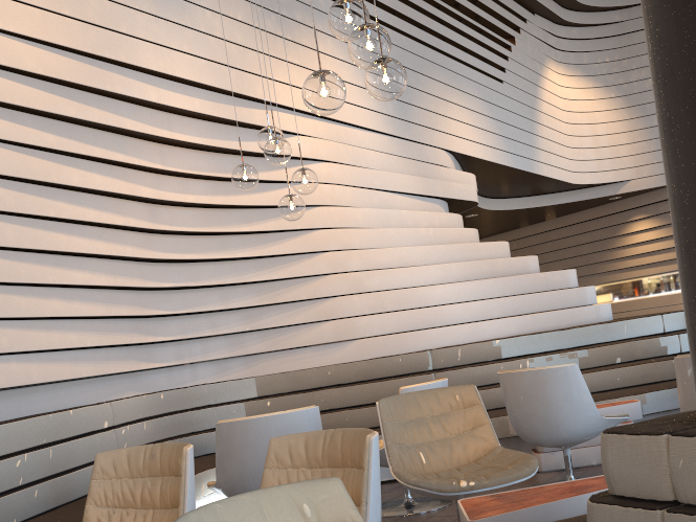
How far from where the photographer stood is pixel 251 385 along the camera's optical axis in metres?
7.11

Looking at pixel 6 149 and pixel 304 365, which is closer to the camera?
pixel 6 149

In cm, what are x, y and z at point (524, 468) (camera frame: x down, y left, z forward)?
(93, -80, 410)

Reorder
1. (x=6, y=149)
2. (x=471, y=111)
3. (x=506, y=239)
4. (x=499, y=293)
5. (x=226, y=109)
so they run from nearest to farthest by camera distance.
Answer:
(x=6, y=149), (x=226, y=109), (x=499, y=293), (x=471, y=111), (x=506, y=239)

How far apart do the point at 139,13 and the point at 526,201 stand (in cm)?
936

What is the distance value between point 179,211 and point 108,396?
1.35 meters

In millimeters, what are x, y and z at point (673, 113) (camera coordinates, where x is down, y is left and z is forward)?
(-369, -821, 2387)

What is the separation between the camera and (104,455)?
3713 millimetres

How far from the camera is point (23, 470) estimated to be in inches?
188

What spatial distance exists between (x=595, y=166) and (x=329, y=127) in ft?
24.5

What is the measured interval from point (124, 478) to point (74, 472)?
1.80 metres

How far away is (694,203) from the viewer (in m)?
2.34

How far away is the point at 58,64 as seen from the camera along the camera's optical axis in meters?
5.16

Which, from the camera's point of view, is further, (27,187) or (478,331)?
(478,331)

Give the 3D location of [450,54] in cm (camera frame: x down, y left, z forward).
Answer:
(-220, -110, 1023)

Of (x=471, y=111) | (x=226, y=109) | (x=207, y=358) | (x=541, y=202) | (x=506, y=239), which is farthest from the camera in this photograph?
(x=506, y=239)

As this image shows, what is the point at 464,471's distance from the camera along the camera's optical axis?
4.40 m

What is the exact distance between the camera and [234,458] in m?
4.61

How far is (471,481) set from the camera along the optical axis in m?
3.97

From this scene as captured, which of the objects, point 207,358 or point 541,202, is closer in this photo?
point 207,358

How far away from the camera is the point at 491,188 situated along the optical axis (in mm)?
12945

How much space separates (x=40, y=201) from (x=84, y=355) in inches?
41.0

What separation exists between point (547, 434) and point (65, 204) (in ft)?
10.00
